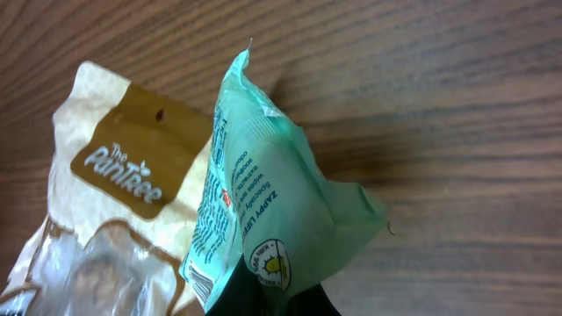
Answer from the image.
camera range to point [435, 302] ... 0.134 m
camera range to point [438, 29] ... 0.126 m
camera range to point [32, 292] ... 0.216 m
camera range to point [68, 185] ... 0.187 m
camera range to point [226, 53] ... 0.159 m
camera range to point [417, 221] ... 0.134 m
